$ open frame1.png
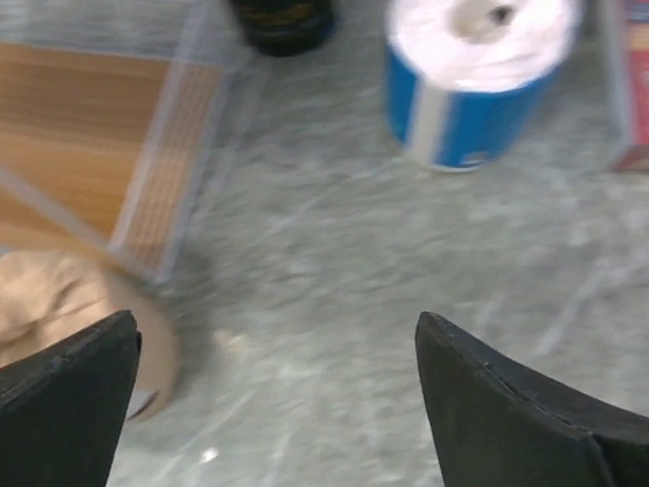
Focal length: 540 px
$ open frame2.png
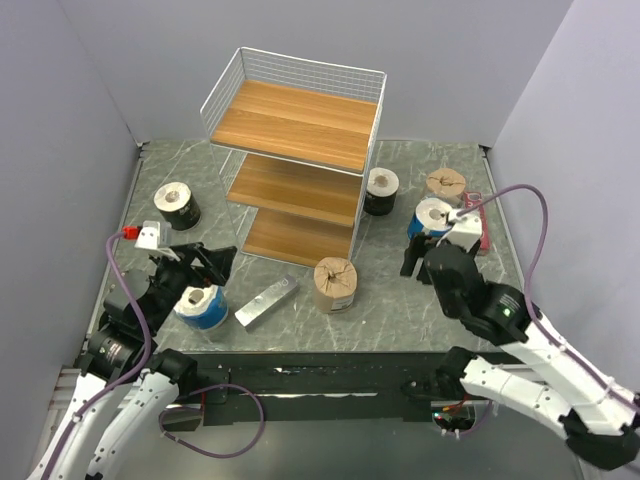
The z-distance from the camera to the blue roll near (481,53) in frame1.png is 32.6cm.
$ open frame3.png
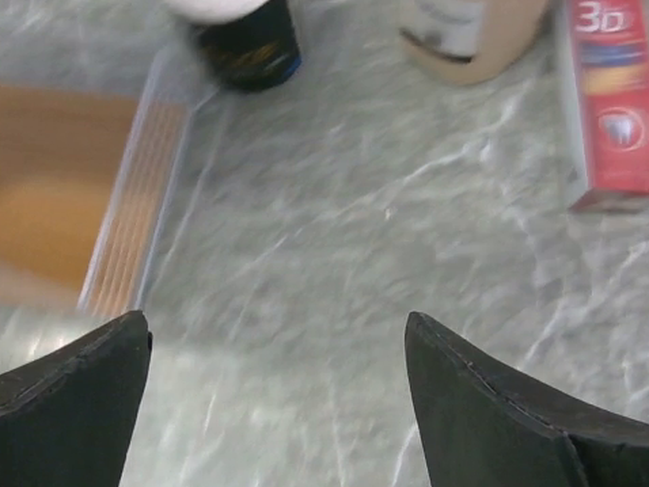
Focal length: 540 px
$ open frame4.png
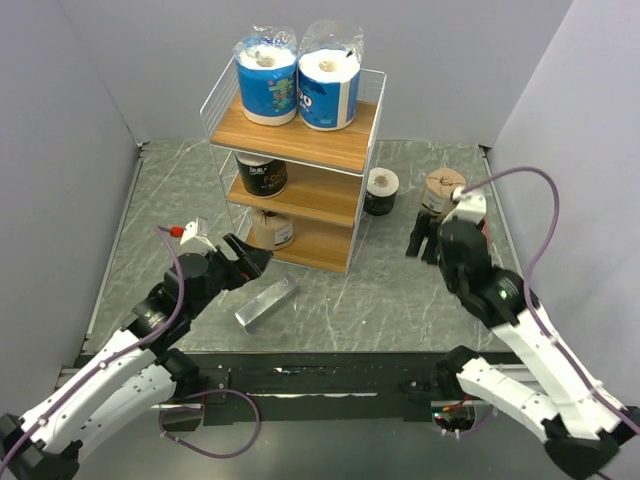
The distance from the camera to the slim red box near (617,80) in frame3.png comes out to 39.8cm.
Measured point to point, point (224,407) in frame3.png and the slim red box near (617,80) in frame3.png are 37.3cm apart.
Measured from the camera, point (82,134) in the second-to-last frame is 44.8cm away.
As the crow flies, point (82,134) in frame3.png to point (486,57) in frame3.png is 33.6cm.
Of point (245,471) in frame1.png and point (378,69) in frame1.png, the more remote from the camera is point (378,69) in frame1.png.
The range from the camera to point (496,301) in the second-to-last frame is 39.9cm.
